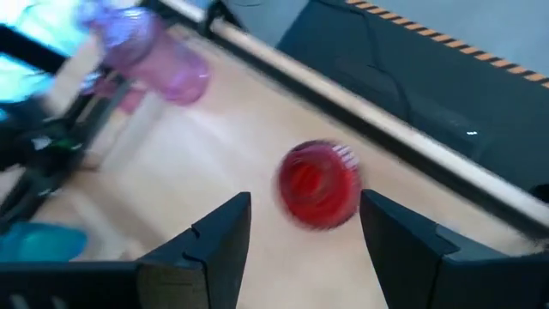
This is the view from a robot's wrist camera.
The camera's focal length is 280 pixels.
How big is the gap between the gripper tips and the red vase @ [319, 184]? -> approximately 6.7 cm
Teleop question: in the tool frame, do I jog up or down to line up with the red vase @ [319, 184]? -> down
